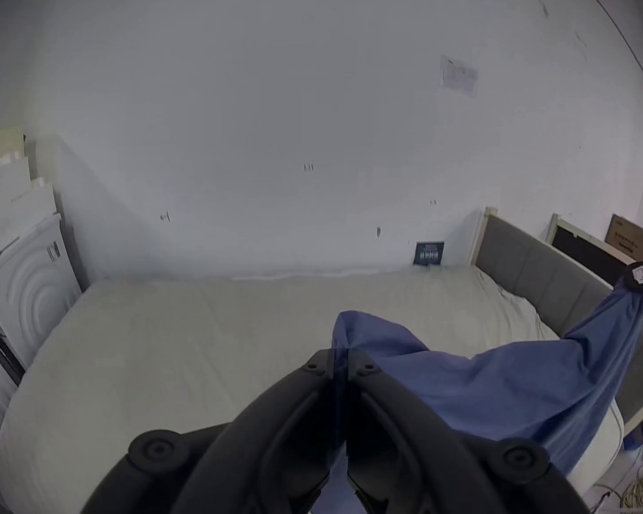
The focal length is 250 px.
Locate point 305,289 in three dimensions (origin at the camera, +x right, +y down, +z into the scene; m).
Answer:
(-0.065, 0.131, 1.022)

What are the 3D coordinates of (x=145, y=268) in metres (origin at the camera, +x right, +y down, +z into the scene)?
(-0.885, 0.064, 1.078)

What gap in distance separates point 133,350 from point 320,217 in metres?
0.89

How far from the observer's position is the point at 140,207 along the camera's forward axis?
0.95m

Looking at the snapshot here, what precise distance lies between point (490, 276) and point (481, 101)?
89.3cm

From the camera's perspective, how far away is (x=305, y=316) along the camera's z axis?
870mm

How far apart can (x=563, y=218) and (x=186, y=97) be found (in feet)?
8.28

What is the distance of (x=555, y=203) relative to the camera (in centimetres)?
125.8

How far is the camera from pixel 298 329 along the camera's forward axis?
81.2cm

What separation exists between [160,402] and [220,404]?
17.1 cm

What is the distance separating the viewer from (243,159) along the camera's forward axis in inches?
36.90

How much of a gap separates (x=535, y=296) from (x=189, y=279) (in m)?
1.53

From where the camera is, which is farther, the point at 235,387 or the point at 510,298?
the point at 510,298

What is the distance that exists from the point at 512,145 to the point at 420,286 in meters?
0.97

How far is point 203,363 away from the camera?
64.7 centimetres

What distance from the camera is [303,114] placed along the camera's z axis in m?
0.89

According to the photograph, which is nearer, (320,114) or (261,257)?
(320,114)

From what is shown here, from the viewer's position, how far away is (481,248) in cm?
116.0

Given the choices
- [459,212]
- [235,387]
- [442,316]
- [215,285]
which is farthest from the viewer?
[459,212]

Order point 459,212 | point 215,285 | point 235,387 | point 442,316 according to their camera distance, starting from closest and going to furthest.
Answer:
point 235,387, point 442,316, point 215,285, point 459,212

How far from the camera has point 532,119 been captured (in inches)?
37.66

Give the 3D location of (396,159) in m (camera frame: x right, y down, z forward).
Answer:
(0.326, -0.431, 1.016)

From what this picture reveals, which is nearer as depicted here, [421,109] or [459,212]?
[421,109]
